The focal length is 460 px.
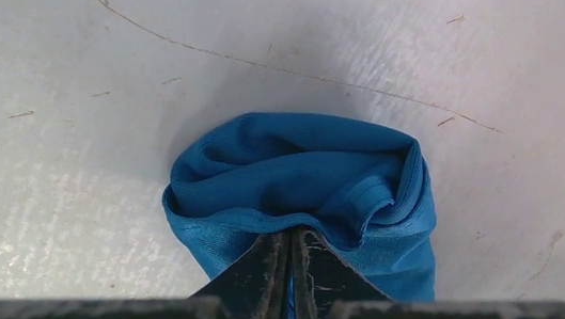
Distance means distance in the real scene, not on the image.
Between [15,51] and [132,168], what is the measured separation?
41 millimetres

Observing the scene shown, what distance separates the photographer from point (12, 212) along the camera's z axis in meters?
0.122

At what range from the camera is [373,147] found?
0.466 feet

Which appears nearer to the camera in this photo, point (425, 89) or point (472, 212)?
point (425, 89)

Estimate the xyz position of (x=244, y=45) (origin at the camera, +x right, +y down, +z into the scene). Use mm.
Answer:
(-10, -29, 115)

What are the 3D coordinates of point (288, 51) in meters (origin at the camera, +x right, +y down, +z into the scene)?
(0.002, -0.028, 0.121)

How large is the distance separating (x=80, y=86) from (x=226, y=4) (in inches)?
1.54

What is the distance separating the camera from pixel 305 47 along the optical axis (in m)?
0.122

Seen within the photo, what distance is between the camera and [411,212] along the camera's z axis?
153 mm

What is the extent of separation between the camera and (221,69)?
117mm

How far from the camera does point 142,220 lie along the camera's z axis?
0.138m

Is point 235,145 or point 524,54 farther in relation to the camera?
point 524,54

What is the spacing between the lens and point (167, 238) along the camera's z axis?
146mm

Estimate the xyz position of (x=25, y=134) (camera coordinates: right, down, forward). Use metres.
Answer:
(-0.061, -0.006, 0.110)

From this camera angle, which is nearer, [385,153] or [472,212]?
[385,153]

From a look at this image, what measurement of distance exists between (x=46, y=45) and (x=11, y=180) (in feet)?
0.125

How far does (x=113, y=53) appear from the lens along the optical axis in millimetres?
106

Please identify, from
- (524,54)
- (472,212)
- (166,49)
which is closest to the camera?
(166,49)

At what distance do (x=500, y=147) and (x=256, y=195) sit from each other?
104mm

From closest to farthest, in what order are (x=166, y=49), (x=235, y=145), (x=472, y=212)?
1. (x=166, y=49)
2. (x=235, y=145)
3. (x=472, y=212)

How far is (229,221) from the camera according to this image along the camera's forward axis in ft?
0.415

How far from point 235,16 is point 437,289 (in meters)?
0.182

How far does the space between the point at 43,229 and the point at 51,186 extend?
0.016m
